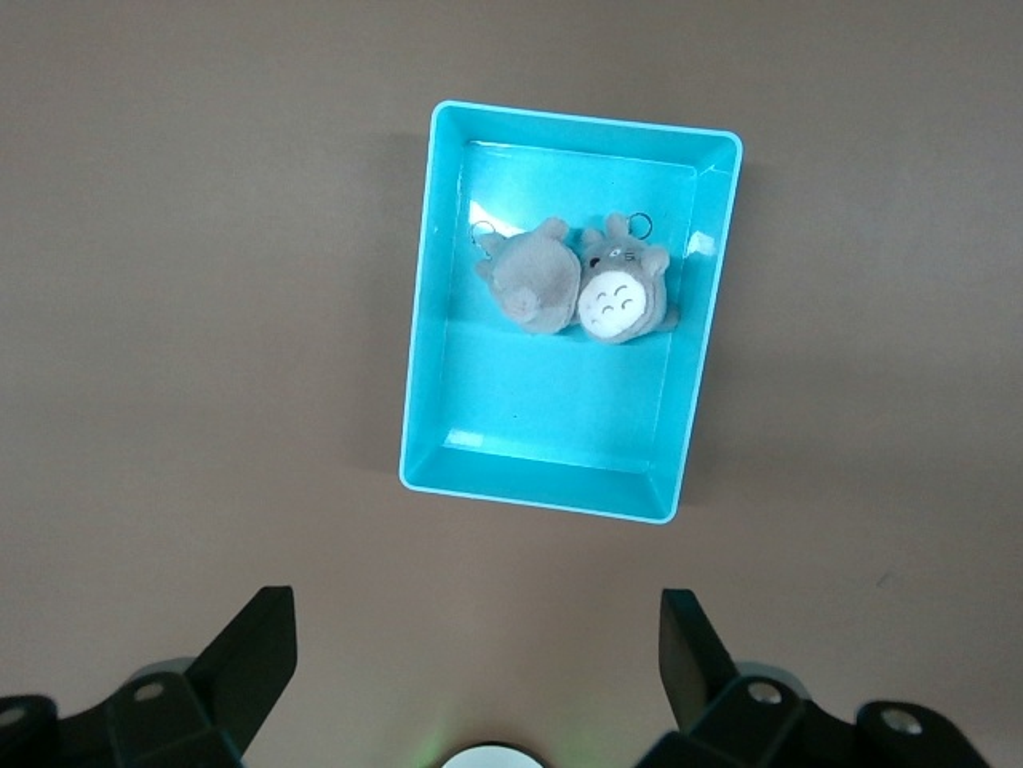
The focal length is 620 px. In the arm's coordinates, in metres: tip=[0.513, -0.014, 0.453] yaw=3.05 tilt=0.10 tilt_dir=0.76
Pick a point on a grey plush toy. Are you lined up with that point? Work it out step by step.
Grey plush toy: pixel (624, 296)
Going straight down, the gripper lands at: (535, 379)
Gap right in the image ≈ 0.079 m
Gap up in the image ≈ 0.081 m
Image right, in the arm's axes = (cos(yaw), sin(yaw)) = (cos(3.05), sin(3.05)) = (-0.996, 0.091)
Image up, in the arm's axes = (-sin(yaw), cos(yaw)) = (-0.091, -0.996)
Move = gap right × image right + gap up × image up = 0.079 × (-0.996, 0.091) + 0.081 × (-0.091, -0.996) = (-0.086, -0.073) m
Target = tip + move = (0.513, -0.014) + (-0.086, -0.073) = (0.427, -0.087) m
Distance to move = √((-0.086)² + (-0.073)²) = 0.113 m
Lined up (within 0.02 m)? 0.113 ≥ 0.02, so no
